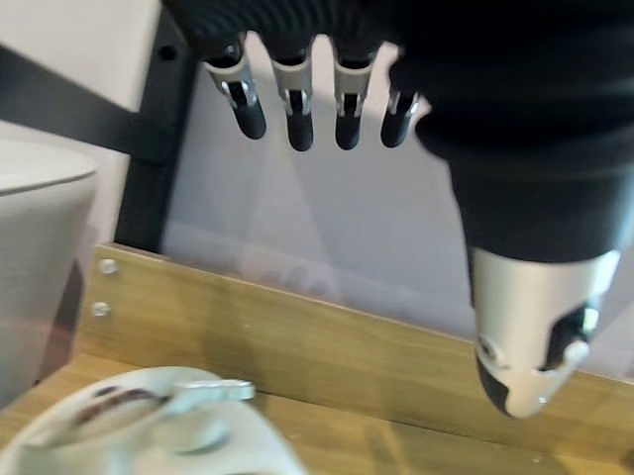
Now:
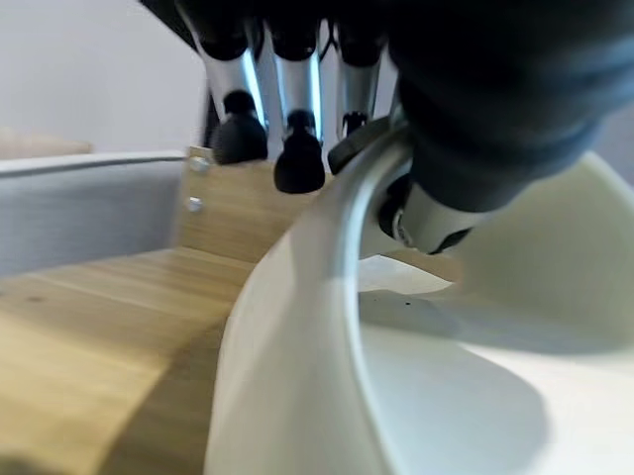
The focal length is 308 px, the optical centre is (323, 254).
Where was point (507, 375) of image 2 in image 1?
out of view
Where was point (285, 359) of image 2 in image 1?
out of view
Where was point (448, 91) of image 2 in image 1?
on the gripper
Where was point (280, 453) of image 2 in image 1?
out of view
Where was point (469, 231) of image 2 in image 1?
on the gripper
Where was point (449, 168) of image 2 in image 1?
on the gripper
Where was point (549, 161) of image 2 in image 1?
on the gripper
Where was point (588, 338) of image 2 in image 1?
out of view
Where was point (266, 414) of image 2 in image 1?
out of view
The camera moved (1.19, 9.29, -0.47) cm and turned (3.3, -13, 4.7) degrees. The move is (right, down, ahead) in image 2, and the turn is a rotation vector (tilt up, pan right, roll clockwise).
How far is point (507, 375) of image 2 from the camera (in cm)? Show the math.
Match in image 1: out of view, so can't triangulate
Depth by eye ≈ 12.0 cm
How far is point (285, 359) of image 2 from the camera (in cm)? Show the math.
Match in image 1: out of view, so can't triangulate
Depth by eye ≈ 6.9 cm
